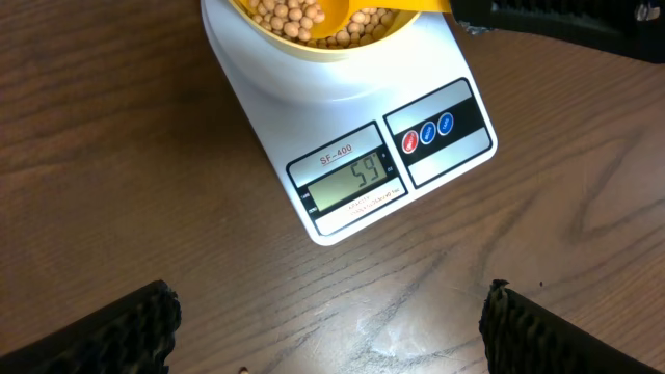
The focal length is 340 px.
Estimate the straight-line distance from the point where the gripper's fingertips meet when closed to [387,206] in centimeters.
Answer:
14.2

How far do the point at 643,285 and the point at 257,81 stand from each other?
0.340m

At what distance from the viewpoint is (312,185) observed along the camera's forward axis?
0.220 m

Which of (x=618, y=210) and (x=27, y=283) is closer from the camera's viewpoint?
(x=27, y=283)

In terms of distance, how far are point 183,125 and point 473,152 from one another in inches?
8.01

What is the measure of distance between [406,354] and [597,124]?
240 mm

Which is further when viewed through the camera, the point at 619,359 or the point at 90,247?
the point at 90,247

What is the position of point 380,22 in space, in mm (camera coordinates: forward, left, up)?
(202, -27, 99)

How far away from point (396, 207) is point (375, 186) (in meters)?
0.021

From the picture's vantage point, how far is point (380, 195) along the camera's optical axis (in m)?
0.230

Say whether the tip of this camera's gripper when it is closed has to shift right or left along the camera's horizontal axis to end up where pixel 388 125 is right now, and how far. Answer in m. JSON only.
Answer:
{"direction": "right", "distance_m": 0.036}

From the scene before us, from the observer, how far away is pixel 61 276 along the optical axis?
21.6 cm

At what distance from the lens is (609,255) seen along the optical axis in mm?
271

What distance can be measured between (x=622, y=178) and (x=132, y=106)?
0.379 m

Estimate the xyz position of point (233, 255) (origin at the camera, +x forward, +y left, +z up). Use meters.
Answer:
(0.231, 0.070, -0.046)

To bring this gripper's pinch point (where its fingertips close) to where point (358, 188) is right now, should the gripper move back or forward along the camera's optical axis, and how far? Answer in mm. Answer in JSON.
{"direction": "forward", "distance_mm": 131}

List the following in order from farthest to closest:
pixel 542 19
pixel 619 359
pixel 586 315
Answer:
pixel 586 315
pixel 542 19
pixel 619 359

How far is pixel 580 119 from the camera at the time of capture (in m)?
0.271

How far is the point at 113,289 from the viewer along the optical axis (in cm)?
22.0

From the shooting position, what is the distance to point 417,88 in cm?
22.9

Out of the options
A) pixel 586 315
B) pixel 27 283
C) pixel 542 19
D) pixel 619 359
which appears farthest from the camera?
pixel 586 315

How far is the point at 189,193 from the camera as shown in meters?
0.229

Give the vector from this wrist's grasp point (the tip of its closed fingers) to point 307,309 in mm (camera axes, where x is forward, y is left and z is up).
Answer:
(142, 19, -52)

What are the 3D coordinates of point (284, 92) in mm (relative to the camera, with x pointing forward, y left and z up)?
(205, 31, 57)

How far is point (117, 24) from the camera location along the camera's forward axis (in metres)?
0.226

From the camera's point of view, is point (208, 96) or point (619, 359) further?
point (208, 96)

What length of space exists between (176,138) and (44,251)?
0.110 m
